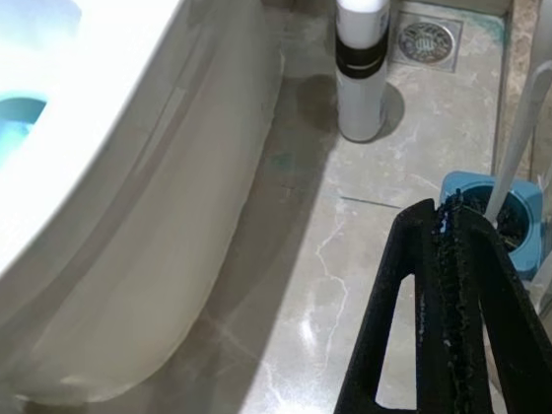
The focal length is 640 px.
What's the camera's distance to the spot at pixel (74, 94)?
40 cm
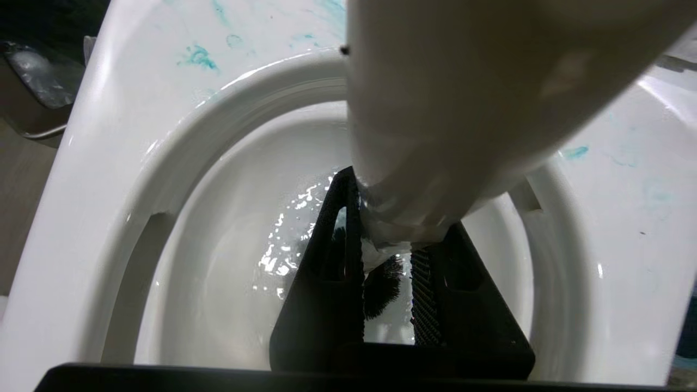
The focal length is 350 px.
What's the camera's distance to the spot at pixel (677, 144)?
22 cm
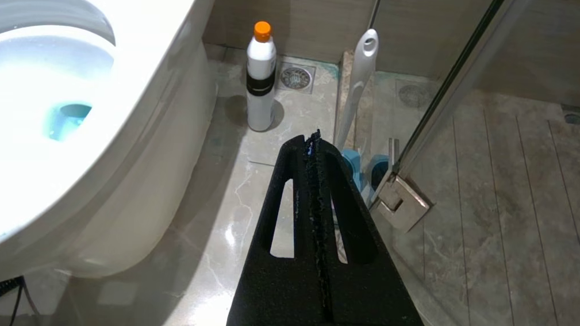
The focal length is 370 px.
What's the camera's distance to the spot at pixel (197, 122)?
82 cm
